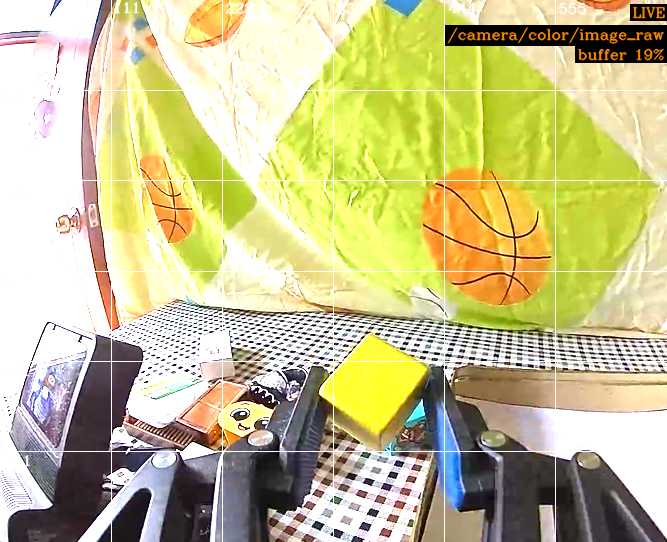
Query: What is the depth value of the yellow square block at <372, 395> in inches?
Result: Around 3.7 inches.
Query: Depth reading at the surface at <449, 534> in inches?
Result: Around 5.5 inches.
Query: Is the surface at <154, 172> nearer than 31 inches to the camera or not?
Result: Yes.
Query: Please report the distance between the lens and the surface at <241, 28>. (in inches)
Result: Around 15.3 inches.
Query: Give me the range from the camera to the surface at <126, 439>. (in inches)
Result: Around 9.5 inches.
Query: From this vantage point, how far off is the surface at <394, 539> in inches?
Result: Around 5.8 inches.
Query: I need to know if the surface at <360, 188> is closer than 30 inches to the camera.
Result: Yes.
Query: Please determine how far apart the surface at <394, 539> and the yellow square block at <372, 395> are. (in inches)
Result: Around 5.5 inches.
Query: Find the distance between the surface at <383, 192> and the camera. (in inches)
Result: Around 15.0 inches.
